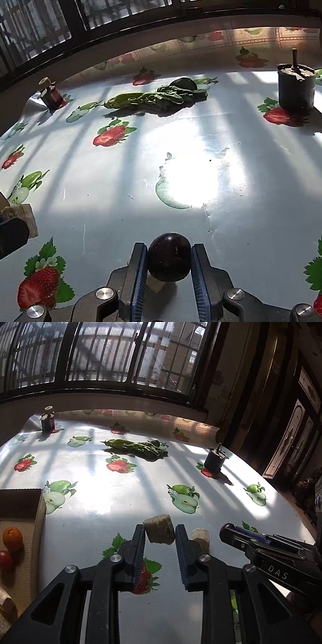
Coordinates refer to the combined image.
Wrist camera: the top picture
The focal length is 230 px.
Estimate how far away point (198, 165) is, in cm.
24.6
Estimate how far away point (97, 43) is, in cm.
103.2
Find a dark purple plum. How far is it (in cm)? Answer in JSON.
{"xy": [169, 257], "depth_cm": 11.4}
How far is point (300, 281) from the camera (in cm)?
13.4
